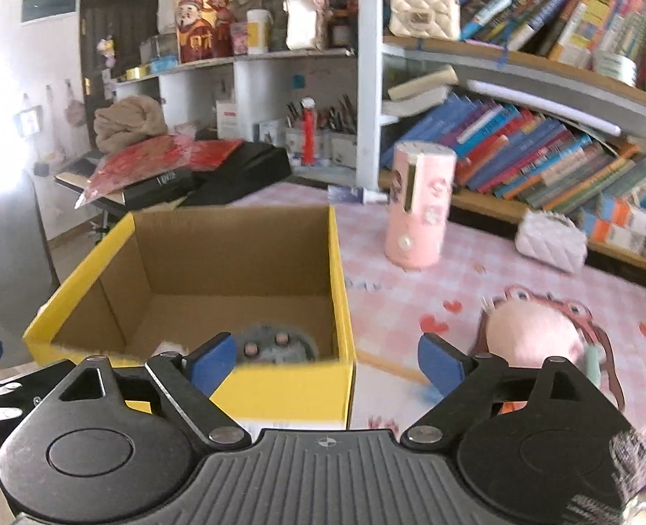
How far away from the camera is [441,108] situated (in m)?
0.586

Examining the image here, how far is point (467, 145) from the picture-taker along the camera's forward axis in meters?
0.586

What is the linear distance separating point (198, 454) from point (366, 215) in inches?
22.52

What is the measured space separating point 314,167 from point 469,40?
476mm

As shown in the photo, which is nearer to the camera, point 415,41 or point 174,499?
point 174,499

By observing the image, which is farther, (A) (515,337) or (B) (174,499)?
(A) (515,337)

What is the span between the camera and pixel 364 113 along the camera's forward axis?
1.927ft

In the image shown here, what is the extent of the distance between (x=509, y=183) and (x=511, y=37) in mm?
288

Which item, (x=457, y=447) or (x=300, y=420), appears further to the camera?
(x=300, y=420)

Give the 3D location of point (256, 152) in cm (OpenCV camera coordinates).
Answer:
(-15.9, -26.2, 76.0)

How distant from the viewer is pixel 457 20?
0.429 metres

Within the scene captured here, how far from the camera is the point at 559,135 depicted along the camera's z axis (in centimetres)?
47.1

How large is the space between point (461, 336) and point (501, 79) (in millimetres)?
519

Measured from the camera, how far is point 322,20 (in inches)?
20.94

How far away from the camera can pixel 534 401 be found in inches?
2.39

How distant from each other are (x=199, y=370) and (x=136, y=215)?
0.309m

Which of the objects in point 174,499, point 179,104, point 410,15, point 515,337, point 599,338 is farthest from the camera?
point 179,104

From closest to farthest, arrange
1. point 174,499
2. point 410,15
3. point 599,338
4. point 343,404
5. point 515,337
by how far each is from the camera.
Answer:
point 174,499
point 343,404
point 515,337
point 599,338
point 410,15

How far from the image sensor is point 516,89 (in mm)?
519

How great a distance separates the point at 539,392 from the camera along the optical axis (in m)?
0.065

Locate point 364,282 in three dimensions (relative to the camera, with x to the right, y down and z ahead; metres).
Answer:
(0.053, 0.026, 0.435)

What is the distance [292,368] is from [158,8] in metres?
1.704

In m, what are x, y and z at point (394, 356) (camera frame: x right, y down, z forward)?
(0.072, 0.095, 0.326)
